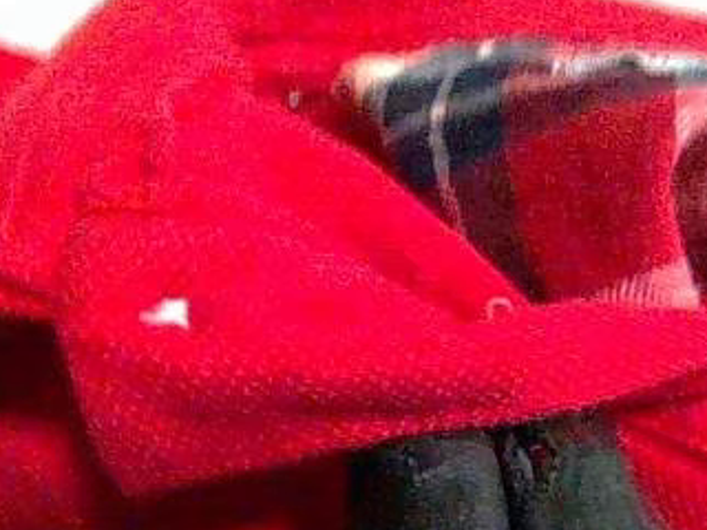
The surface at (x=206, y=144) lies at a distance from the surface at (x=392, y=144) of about 2.5 cm.
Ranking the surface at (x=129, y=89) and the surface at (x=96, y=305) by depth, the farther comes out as the surface at (x=129, y=89).
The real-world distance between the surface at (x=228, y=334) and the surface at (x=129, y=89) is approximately 5.3 cm.
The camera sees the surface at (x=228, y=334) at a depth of 7.8 cm.
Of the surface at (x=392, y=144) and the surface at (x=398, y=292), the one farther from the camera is the surface at (x=392, y=144).
